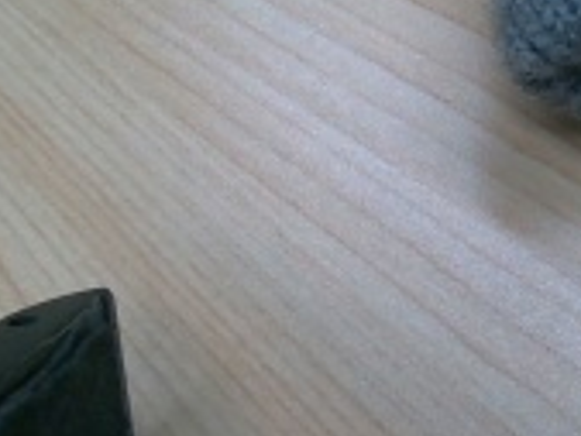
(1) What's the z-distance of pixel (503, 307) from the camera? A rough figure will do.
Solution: 4 inches
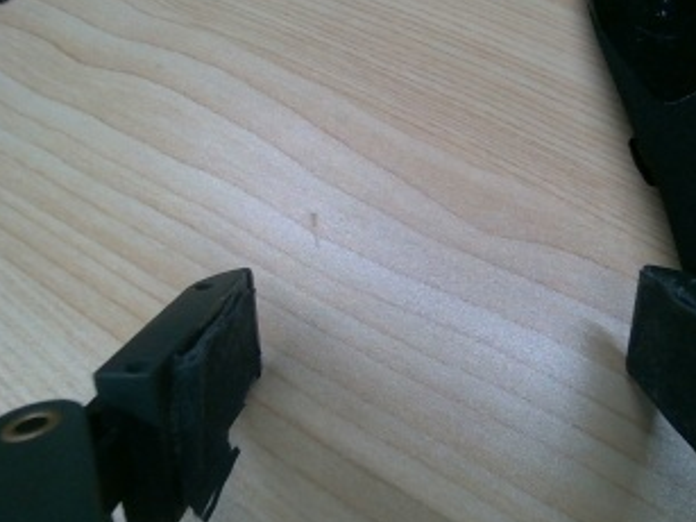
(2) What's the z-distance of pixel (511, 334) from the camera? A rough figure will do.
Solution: 4 inches
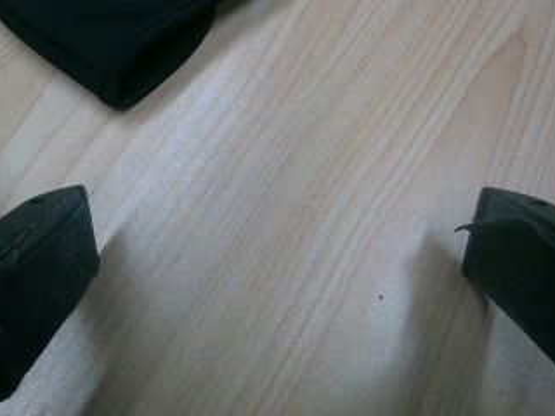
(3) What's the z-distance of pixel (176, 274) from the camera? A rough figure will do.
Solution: 4 inches
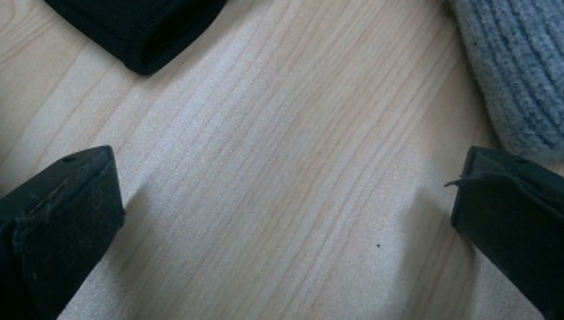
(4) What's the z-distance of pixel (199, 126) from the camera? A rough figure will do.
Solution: 4 inches
